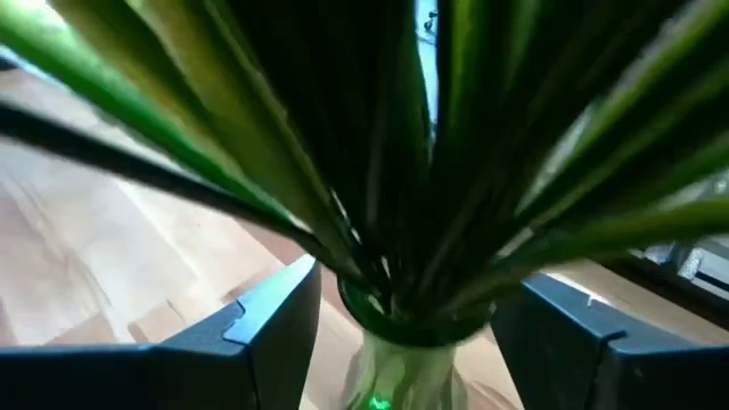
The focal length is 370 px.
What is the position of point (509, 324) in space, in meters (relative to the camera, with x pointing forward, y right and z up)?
(0.088, 0.033, -0.028)

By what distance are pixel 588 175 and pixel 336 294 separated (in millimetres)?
200

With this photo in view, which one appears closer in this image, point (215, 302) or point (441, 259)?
point (441, 259)

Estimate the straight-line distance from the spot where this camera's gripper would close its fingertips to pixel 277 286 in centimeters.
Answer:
4.2

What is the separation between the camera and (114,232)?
27.1cm

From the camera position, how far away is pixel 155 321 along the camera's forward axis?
0.218m

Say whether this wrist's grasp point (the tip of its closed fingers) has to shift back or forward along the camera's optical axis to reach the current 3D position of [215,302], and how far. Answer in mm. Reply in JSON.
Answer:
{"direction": "forward", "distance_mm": 120}

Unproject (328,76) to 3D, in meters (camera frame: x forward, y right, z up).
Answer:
(0.050, -0.006, 0.017)

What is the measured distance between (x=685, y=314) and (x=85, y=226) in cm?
41.4

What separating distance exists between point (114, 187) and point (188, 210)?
77 mm

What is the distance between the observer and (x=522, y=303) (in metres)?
0.082

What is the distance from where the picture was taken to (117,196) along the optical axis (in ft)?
0.989

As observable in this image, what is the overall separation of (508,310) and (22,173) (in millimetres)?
417

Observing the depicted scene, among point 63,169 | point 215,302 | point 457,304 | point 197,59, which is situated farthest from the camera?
point 63,169

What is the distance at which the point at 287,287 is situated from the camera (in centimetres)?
8.0

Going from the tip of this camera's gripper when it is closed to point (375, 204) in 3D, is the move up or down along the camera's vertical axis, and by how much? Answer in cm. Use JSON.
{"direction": "up", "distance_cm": 1.9}

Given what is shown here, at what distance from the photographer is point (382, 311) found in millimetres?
79

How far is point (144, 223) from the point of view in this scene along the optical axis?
0.914 feet

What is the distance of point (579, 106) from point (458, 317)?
0.153 ft

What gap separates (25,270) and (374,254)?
11.48 inches

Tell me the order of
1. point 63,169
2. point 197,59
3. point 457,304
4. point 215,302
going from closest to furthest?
point 197,59 < point 457,304 < point 215,302 < point 63,169

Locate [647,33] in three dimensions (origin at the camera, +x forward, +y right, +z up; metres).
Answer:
(0.043, 0.032, 0.020)

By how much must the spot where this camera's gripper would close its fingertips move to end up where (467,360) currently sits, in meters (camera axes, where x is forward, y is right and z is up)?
(0.096, 0.042, -0.068)

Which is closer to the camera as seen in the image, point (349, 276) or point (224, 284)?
point (349, 276)

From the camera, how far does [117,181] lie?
0.317 meters

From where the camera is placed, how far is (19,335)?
0.689ft
